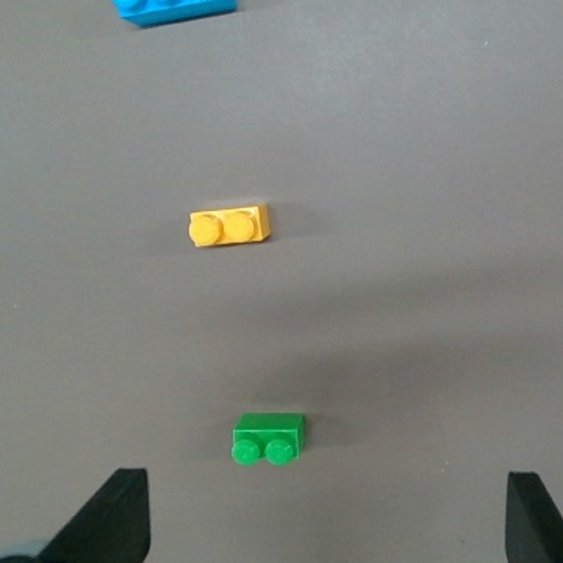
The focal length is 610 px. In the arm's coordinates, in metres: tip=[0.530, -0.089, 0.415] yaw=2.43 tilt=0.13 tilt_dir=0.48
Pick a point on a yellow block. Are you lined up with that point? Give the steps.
Yellow block: pixel (236, 224)
Where the gripper would land: (379, 229)
Gap right in the image ≈ -0.124 m
Gap up in the image ≈ 0.014 m
Image right, in the arm's axes = (cos(yaw), sin(yaw)) = (cos(2.43), sin(2.43)) = (-0.757, 0.653)
Image up, in the arm's axes = (-sin(yaw), cos(yaw)) = (-0.653, -0.757)
Move = gap right × image right + gap up × image up = -0.124 × (-0.757, 0.653) + 0.014 × (-0.653, -0.757) = (0.085, -0.092) m
Target = tip + move = (0.530, -0.089) + (0.085, -0.092) = (0.615, -0.181) m
Distance to move = √(0.085² + (-0.092)²) = 0.125 m
Lined up (within 0.02 m)? 0.125 ≥ 0.02, so no
